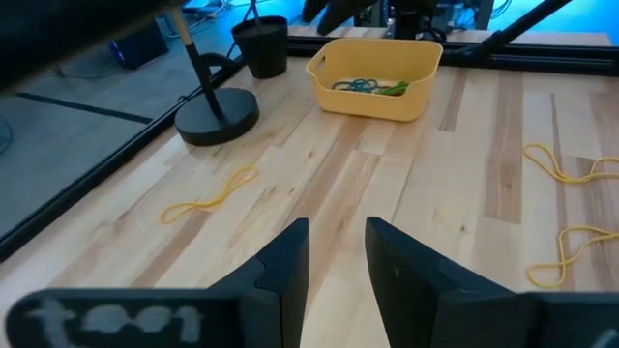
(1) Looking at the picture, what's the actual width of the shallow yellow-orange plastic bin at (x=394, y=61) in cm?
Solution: 21.0 cm
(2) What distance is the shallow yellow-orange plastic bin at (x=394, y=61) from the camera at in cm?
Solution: 57.1 cm
